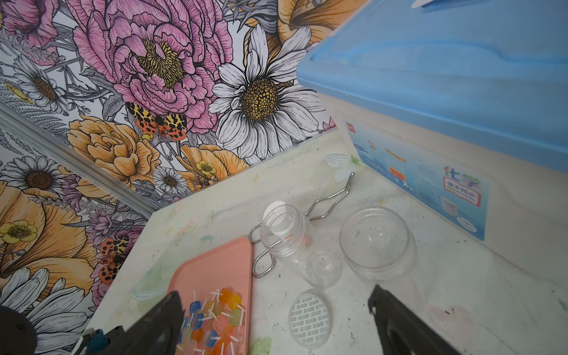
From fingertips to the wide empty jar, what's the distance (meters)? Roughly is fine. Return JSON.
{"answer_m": 0.10}

